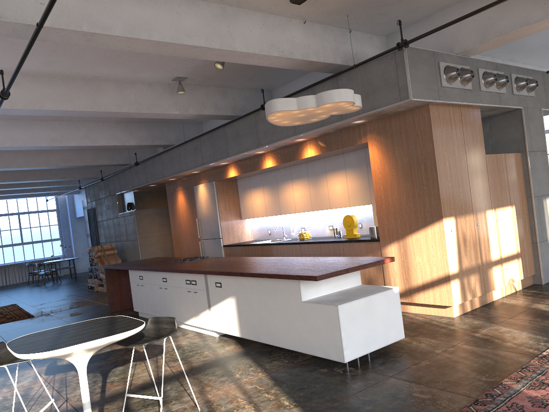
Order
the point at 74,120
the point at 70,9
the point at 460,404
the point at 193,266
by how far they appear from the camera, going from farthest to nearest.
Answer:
the point at 74,120
the point at 193,266
the point at 70,9
the point at 460,404

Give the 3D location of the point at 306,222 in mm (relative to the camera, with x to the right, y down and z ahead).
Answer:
(237, 116, 9223)

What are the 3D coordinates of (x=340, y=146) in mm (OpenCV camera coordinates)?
(696, -1056, 7199)

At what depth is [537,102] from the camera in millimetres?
7538

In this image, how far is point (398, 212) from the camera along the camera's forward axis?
6.46 metres

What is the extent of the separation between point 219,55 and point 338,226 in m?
4.07

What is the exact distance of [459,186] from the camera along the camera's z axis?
244 inches

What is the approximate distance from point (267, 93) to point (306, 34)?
3.26 m

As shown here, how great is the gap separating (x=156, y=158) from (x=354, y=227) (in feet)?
19.1

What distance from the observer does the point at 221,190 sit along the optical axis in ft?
33.9

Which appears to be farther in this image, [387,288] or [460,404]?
[387,288]

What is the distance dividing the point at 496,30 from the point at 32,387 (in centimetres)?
681

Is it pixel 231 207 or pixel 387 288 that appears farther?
pixel 231 207

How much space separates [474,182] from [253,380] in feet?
12.9

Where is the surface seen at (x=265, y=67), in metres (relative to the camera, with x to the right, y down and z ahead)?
(-0.48, -2.42, 7.72)

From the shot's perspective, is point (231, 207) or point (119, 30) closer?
point (119, 30)

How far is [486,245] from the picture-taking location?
651 cm

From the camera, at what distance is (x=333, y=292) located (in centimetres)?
519

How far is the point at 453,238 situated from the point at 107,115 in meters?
5.53

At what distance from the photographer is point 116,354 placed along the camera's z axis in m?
6.32

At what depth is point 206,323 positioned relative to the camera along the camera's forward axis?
21.8ft

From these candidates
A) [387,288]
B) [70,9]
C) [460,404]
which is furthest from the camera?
[387,288]

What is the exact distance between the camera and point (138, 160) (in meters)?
13.5
